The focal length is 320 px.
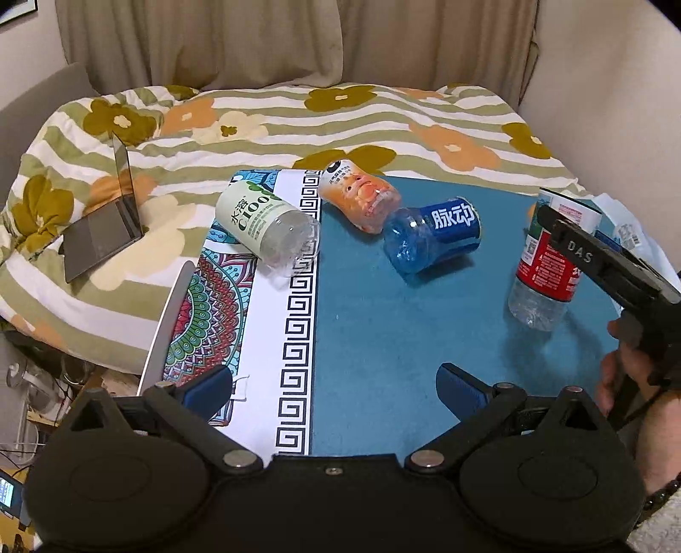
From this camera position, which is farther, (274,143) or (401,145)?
(274,143)

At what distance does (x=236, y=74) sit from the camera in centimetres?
114.3

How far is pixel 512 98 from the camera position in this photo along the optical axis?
44.56 inches

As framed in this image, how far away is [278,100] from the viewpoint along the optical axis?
100.7 centimetres

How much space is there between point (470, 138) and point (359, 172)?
2.532 ft

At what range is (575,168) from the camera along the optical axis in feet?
2.934

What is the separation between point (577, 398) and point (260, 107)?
1.190 meters

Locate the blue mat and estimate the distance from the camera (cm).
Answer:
(383,332), 28.1 cm

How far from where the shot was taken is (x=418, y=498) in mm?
49

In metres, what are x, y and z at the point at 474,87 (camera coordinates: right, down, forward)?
(0.629, -0.932, 1.104)

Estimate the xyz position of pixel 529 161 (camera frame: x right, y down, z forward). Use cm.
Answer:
(62.0, -42.7, 81.1)

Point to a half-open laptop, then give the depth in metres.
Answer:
(102, 225), 0.627 metres

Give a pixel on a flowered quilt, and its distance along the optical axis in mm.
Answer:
(298, 123), 908 mm

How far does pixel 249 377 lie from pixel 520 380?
242mm

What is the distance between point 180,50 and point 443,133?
120.8 cm

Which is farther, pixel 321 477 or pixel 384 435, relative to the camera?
pixel 384 435

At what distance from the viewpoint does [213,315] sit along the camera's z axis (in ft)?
0.927

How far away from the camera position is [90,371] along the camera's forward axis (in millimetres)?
692

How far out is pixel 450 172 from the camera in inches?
28.28

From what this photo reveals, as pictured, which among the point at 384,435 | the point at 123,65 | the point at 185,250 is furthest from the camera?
the point at 123,65
